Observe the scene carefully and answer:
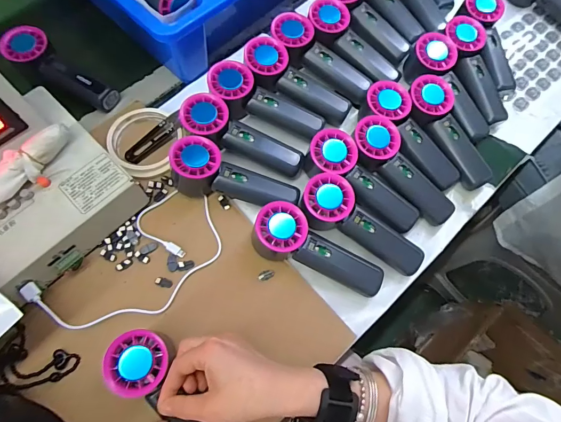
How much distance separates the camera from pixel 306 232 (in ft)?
1.31

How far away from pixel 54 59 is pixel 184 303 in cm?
36.1

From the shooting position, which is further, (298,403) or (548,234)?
(548,234)

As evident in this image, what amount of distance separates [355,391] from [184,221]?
0.863 feet

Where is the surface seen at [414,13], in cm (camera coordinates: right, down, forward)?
(19.5, -28.8, 53.0)

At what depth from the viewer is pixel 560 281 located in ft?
2.19

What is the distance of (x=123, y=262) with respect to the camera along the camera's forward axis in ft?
1.37

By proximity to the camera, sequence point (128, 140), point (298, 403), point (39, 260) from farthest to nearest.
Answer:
1. point (128, 140)
2. point (39, 260)
3. point (298, 403)

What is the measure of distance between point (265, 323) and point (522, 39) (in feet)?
1.94

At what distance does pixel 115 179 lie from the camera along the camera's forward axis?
387mm

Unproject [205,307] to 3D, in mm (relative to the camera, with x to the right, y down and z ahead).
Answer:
(-84, 109, 410)

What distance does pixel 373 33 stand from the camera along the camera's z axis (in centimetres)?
51.4

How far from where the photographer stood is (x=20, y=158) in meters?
0.36

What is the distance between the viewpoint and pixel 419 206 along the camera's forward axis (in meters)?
0.45

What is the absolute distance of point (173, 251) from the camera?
42.1 centimetres

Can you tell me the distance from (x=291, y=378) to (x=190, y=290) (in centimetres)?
16.0

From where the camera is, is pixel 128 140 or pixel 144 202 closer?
pixel 144 202

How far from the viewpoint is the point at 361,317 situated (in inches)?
16.58

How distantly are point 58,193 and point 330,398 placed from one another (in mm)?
332

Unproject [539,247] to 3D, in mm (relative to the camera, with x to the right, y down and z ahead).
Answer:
(482, 67, 676)

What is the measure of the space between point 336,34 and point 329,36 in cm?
1.1

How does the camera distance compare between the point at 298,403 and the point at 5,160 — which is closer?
the point at 298,403

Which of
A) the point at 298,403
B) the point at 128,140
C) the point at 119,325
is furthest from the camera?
the point at 128,140
